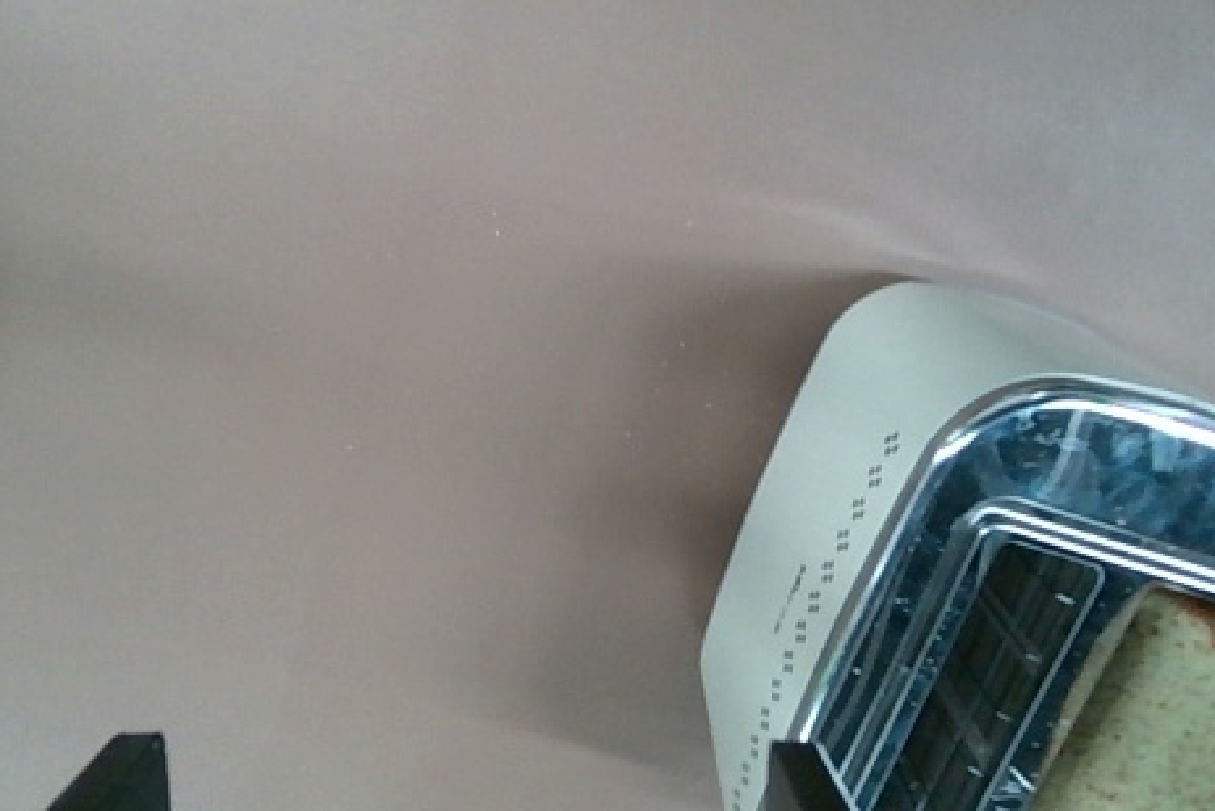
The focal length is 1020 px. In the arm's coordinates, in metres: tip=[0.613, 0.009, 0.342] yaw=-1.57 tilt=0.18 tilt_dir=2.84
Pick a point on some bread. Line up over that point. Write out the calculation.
Bread: pixel (1166, 762)
Going straight down, the gripper lands at: (551, 317)
Offset right in the picture: about 0.207 m
Offset up in the picture: about -0.107 m
Picture right, in the arm's axes = (cos(yaw), sin(yaw)) = (cos(-1.57), sin(-1.57)) = (0.001, -1.000)
Picture up, in the arm's axes = (-sin(yaw), cos(yaw)) = (1.000, 0.001)
Move = offset right * picture right + offset up * picture up = 0.207 * (0.001, -1.000) + (-0.107) * (1.000, 0.001) = (-0.107, -0.207) m
Goal = tip + move = (0.613, 0.009) + (-0.107, -0.207) = (0.506, -0.198) m
Distance to move = sqrt((-0.107)^2 + (-0.207)^2) = 0.233 m
Lined up already (within 0.02 m)? 0.233 >= 0.02, so no
